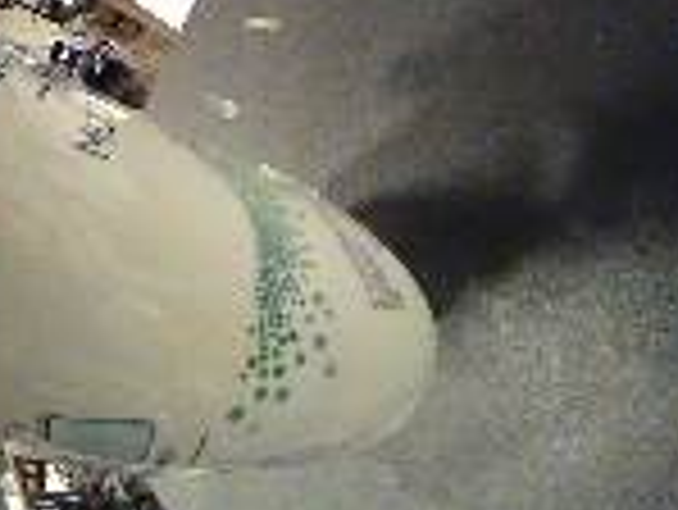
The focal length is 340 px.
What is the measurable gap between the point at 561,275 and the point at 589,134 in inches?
2.00

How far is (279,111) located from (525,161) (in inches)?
5.36

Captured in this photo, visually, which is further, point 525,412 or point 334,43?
point 334,43

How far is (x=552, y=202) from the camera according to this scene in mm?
107

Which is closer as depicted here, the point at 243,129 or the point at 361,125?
the point at 361,125

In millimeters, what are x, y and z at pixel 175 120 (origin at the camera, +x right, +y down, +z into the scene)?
(-142, -106, 258)

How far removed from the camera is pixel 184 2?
1.932 ft

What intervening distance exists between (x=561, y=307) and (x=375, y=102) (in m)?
0.12

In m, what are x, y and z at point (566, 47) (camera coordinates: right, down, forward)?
(0.089, -0.074, 0.098)

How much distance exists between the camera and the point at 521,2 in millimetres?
106

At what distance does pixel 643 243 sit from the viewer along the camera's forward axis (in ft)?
0.29

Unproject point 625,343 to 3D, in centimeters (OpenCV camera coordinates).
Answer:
(9.3, 3.6, 9.3)

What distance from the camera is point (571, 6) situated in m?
0.09

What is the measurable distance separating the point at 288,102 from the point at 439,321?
140 millimetres

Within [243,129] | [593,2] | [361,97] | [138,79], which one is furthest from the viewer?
[138,79]

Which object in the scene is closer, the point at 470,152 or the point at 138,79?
the point at 470,152

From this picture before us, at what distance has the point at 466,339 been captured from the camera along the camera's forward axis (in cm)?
12.5

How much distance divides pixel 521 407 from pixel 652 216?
8.0 cm

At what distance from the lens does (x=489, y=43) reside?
116mm

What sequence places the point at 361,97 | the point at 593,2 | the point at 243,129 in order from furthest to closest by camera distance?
the point at 243,129 > the point at 361,97 > the point at 593,2

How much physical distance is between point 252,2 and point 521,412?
0.30 m

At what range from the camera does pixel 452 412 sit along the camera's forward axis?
0.13 meters

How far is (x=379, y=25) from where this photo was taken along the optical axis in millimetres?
146
